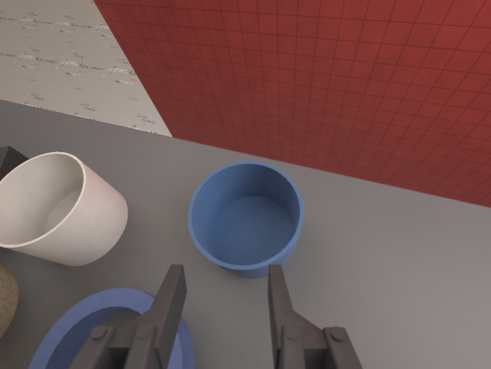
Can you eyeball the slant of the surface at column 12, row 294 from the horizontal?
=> 74°.
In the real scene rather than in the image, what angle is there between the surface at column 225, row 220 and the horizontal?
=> 0°.
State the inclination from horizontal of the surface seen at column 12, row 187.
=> 90°.
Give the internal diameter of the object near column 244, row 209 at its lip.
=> 7 centimeters.
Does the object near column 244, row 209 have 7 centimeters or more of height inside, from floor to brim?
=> No.
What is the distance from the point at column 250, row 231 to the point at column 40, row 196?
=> 18 centimeters.
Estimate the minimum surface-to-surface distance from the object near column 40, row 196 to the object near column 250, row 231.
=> 7 centimeters.
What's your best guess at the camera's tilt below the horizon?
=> 60°.
